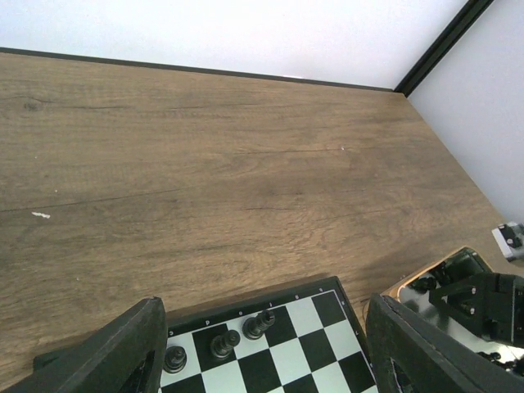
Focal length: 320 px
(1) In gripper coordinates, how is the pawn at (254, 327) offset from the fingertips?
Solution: Move the gripper 10 mm left, 146 mm down and 133 mm forward.
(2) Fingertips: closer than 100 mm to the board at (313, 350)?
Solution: no
